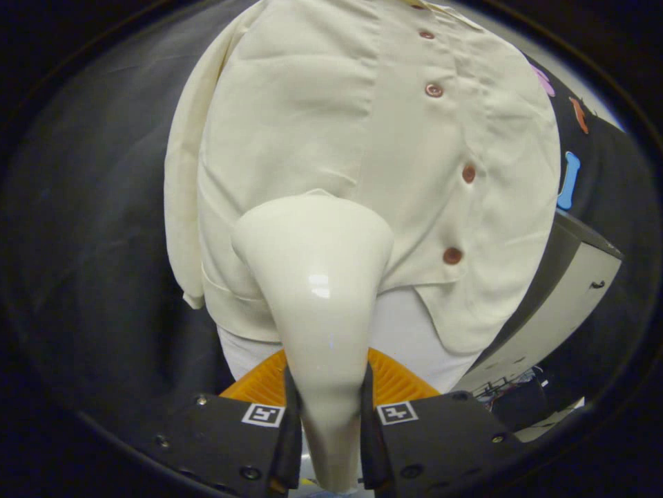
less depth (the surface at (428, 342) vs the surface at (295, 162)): surface at (295, 162)
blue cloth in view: no
